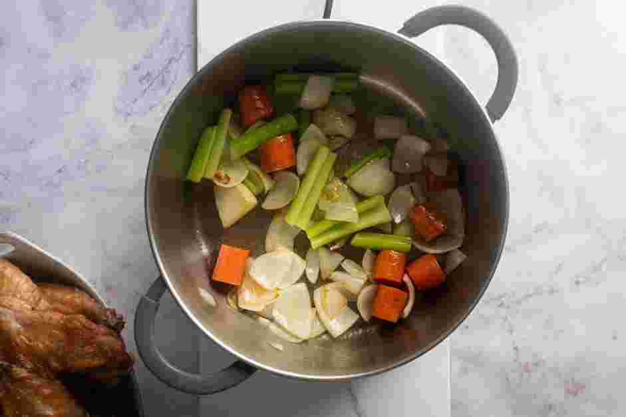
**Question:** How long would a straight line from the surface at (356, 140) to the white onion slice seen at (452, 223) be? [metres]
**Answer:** 0.098

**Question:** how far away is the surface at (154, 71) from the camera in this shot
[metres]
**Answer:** 0.764

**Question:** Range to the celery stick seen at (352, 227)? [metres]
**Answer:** 0.756

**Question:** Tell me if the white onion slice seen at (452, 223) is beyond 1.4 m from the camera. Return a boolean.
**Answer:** False

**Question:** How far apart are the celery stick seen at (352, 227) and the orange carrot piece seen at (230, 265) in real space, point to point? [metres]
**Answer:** 0.096

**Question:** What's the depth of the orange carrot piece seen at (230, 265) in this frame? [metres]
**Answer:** 0.752

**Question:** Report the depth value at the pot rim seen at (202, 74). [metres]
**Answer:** 0.693

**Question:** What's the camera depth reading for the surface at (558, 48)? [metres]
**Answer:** 0.777

